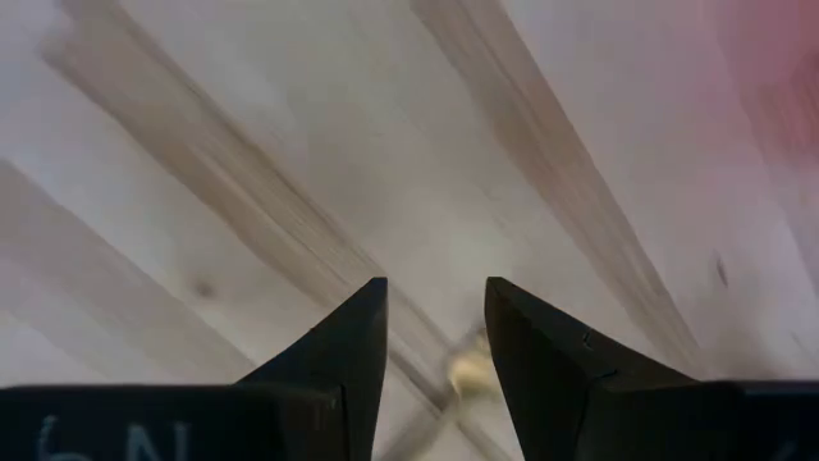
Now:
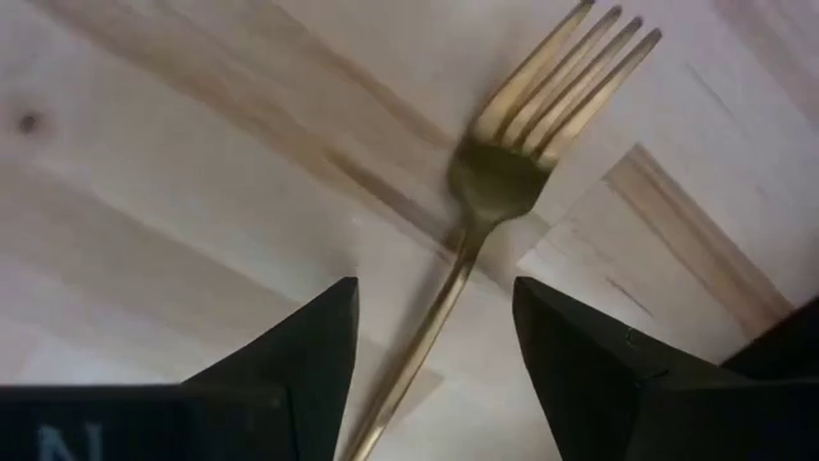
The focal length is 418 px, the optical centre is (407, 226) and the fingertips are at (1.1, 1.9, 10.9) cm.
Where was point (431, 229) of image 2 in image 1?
[425, 389]
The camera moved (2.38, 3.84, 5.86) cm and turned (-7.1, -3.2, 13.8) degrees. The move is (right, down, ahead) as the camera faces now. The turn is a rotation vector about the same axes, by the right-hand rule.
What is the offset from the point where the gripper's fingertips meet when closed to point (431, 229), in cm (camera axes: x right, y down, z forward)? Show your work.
In image 1: (425, 389)
Lens distortion: small
Corrected for the turn = (425, 389) rotated by (7.1, 3.2, -13.8) degrees = (478, 322)
Parallax in y = 322 - 229 = 93 px
Pixels from centre = 322 - 226 = 96 px
Depth = (focal length · move down - pixels from centre · move ahead) / parallax = (418 · 3.84 - 96 · 5.86) / 93 = (1605.12 - 562.56) / 93 = 1042.56 / 93 = 11.2 cm
Right of the camera = (x - centre x) · depth / focal length = (431 - 407) · 11.2 / 418 = 0.6 cm
Down from the camera = (y - centre y) · depth / focal length = (229 - 226) · 11.2 / 418 = 0.1 cm
From the fingertips = (right, down, depth) - fingertips = (0.6, 0.1, 11.2) - (1.1, 1.9, 10.9) = (-0.5, -1.8, 0.3) cm
Would the fingertips close on that exact spot? maybe
